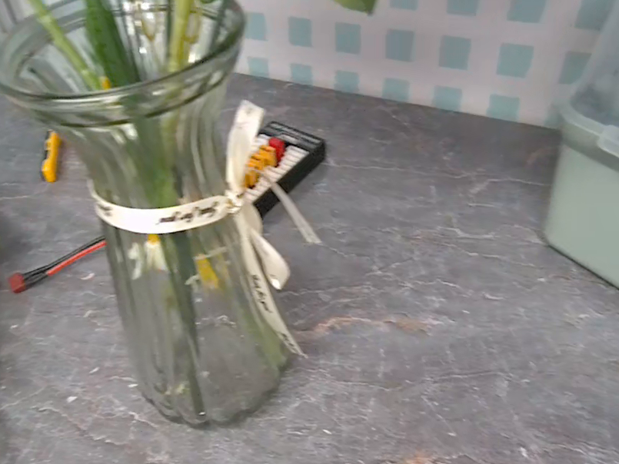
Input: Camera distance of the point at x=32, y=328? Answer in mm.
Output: 388 mm
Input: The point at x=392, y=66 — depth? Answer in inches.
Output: 24.7 in
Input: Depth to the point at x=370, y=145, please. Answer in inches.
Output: 21.4 in
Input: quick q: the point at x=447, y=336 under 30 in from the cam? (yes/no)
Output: yes
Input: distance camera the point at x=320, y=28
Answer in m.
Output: 0.640 m
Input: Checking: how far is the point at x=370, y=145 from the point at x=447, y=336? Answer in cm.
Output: 23.4 cm
